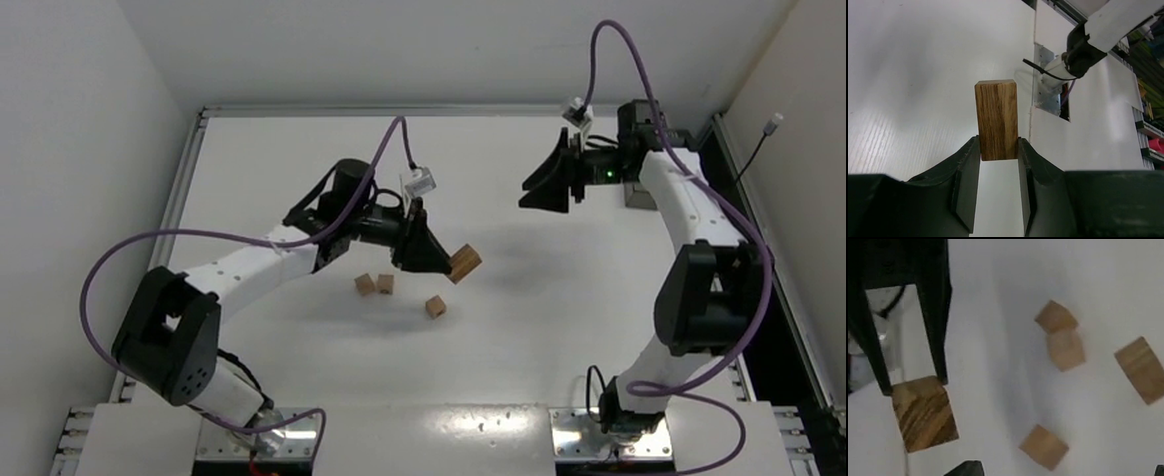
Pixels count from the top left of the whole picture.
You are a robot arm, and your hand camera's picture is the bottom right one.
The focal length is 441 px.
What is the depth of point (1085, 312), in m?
0.495
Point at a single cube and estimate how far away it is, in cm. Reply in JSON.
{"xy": [1043, 447], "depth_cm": 41.1}
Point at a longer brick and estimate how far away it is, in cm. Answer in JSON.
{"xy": [1144, 371], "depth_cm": 37.0}
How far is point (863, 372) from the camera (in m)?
0.616
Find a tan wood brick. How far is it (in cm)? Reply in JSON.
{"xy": [925, 413], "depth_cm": 23.9}
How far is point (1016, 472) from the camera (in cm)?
45.0
